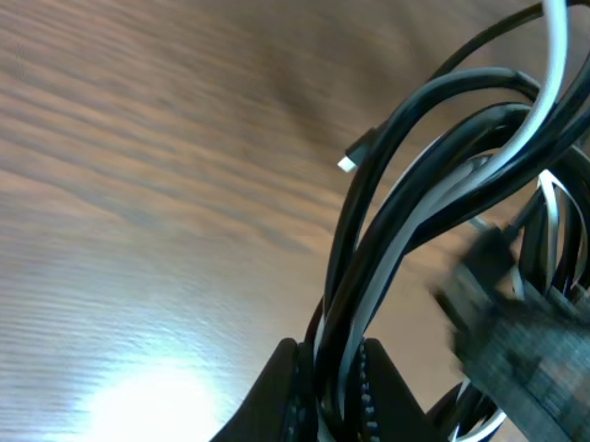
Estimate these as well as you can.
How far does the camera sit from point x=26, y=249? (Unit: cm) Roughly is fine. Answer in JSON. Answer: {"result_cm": 23}
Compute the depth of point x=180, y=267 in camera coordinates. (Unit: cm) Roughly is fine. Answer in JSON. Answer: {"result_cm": 25}
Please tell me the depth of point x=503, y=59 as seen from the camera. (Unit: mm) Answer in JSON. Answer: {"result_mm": 305}
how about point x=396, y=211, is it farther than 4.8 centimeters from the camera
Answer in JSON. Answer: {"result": true}
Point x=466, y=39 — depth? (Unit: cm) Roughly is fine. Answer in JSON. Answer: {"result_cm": 30}
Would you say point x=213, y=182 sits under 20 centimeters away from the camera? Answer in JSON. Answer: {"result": false}
